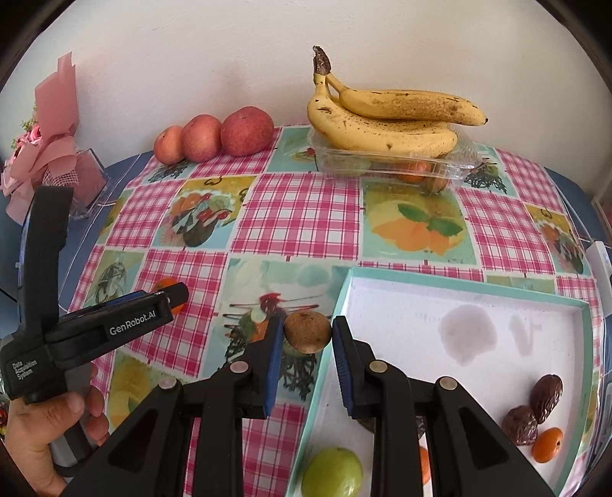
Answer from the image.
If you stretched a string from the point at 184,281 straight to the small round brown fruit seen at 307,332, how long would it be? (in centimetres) 15.8 cm.
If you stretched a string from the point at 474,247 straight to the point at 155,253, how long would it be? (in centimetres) 34.1 cm.
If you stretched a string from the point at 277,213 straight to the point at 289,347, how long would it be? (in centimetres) 13.0 cm.
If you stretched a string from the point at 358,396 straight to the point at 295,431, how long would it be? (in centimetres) 11.0 cm.
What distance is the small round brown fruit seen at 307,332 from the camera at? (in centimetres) 11.1 cm.
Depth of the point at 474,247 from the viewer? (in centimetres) 18.0 cm.
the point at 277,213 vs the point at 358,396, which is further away The point at 277,213.
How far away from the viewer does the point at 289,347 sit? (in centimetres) 17.1 cm.
